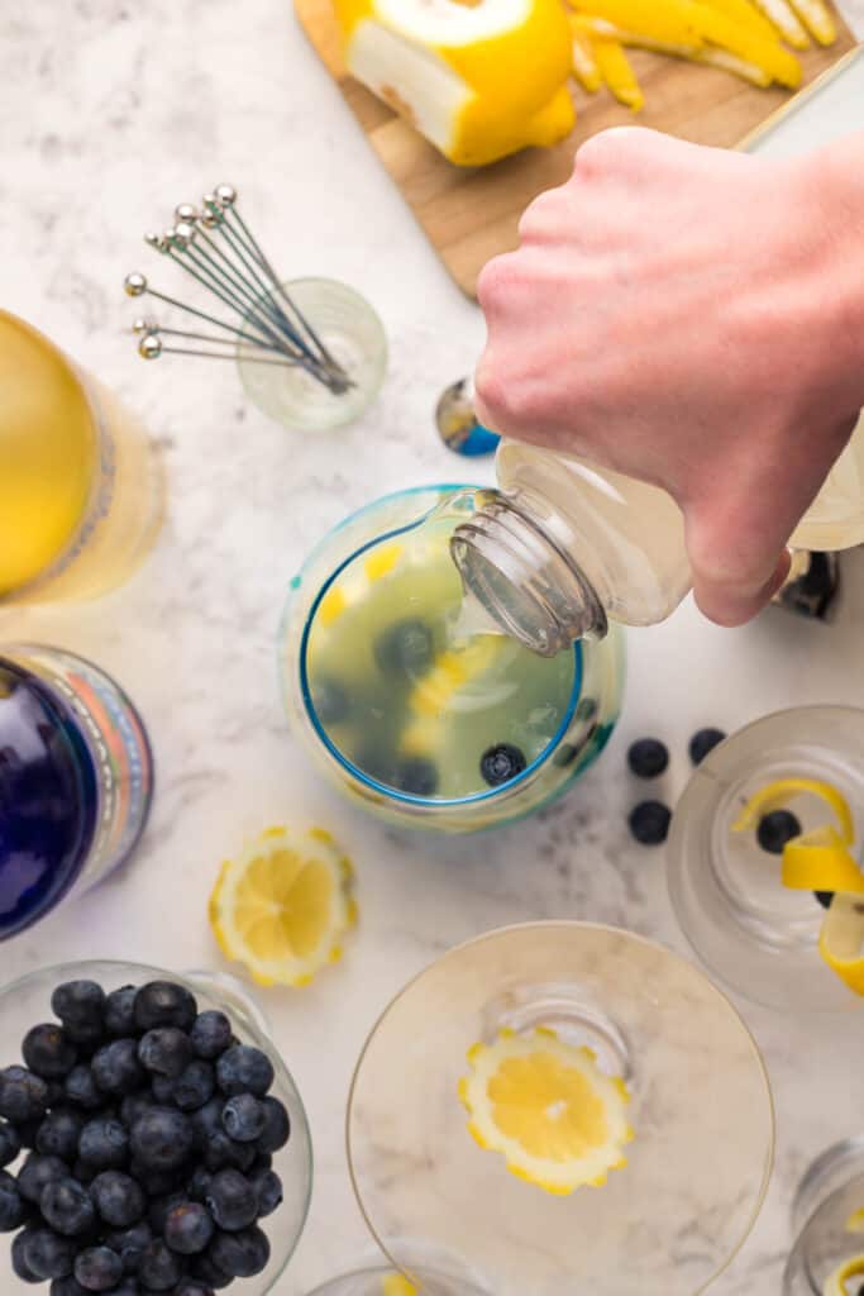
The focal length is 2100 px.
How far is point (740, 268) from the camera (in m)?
0.462
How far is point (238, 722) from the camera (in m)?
0.654
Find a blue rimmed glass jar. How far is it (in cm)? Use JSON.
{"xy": [432, 677], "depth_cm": 60.3}
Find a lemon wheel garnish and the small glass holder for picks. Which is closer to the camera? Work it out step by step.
Lemon wheel garnish: pixel (547, 1110), depth: about 58.8 cm
Small glass holder for picks: pixel (340, 343), depth: about 65.9 cm
Depths: 58.8 < 65.9
Closer to the camera: lemon wheel garnish
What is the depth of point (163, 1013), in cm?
56.4
